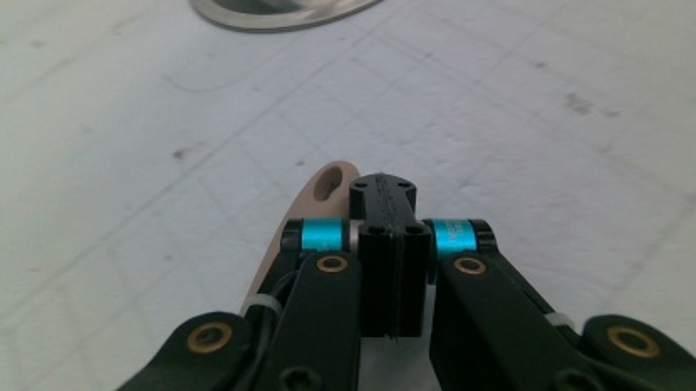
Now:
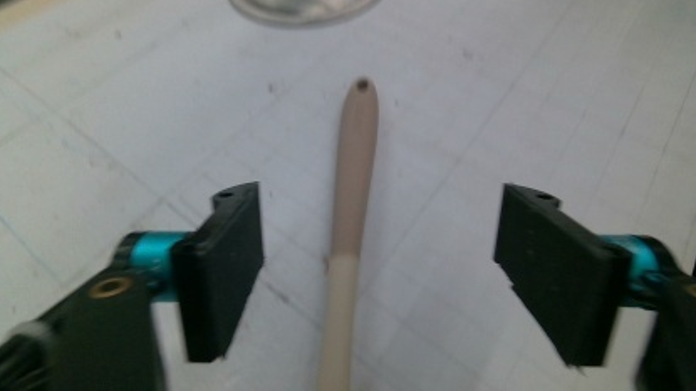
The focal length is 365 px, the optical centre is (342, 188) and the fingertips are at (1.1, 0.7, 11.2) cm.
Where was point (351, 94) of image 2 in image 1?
[301, 201]
